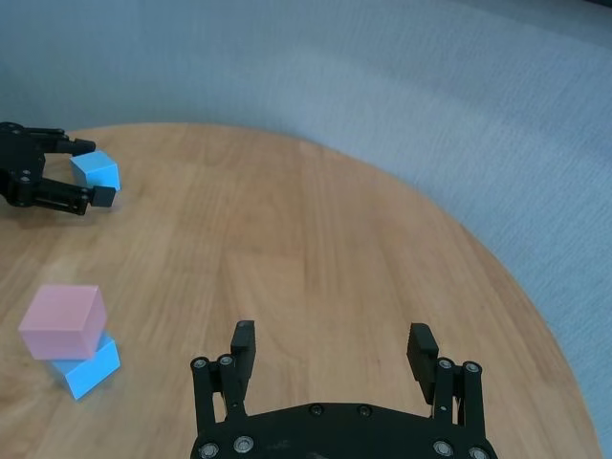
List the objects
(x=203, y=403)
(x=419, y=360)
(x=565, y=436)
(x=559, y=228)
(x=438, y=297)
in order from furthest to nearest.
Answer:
(x=559, y=228) → (x=438, y=297) → (x=565, y=436) → (x=419, y=360) → (x=203, y=403)

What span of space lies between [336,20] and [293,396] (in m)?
0.414

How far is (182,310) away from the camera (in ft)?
0.940

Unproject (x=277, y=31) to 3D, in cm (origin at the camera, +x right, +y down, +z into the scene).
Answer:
(-3.6, -25.9, 48.5)

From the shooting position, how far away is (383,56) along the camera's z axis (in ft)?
1.457

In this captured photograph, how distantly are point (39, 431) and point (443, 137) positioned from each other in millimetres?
466

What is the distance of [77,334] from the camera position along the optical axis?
19.5 cm

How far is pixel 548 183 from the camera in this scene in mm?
435

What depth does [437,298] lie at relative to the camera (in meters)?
0.350

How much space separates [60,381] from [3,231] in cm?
16.5

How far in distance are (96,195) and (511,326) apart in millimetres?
390

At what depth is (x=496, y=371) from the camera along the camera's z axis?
0.302m

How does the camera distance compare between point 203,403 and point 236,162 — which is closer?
point 203,403

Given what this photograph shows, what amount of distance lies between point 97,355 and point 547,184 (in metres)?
0.476

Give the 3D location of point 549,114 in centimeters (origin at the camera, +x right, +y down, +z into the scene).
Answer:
(26.1, -12.6, 40.1)

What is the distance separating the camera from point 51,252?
0.987 ft

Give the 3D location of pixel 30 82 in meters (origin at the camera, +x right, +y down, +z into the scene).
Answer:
(-0.552, -0.298, 0.748)

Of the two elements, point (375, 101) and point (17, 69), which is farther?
point (17, 69)

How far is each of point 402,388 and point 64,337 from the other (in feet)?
0.720

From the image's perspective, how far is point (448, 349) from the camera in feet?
1.013

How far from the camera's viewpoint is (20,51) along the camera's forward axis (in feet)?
2.340

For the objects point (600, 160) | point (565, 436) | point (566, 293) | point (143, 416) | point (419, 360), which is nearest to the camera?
point (419, 360)

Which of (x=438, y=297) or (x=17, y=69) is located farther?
(x=17, y=69)
